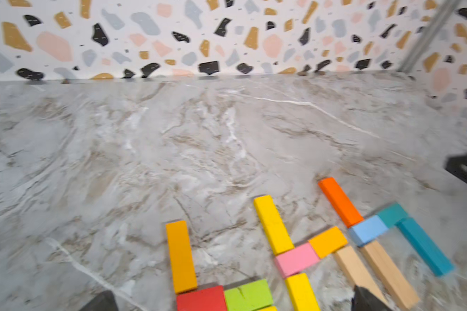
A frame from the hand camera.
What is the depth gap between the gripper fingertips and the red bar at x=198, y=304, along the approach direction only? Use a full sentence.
The red bar at x=198, y=304 lies ahead of the gripper tips, along the gripper axis, by 129 mm.
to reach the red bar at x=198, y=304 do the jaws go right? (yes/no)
no
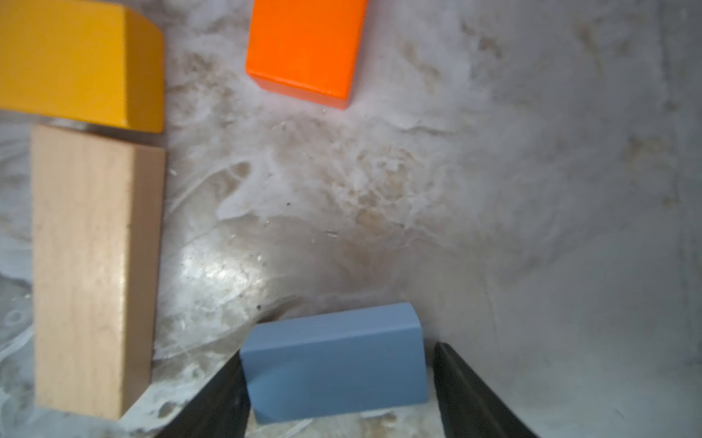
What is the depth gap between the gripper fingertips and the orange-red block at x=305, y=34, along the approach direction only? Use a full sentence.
The orange-red block at x=305, y=34 lies ahead of the gripper tips, along the gripper axis, by 17 mm.
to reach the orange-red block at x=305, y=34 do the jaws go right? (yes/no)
no
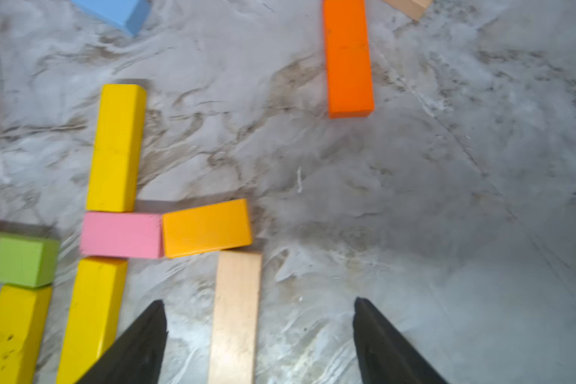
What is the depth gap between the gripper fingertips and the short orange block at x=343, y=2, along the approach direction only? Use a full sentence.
The short orange block at x=343, y=2 lies ahead of the gripper tips, along the gripper axis, by 153 mm.
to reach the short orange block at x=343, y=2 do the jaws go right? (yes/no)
yes
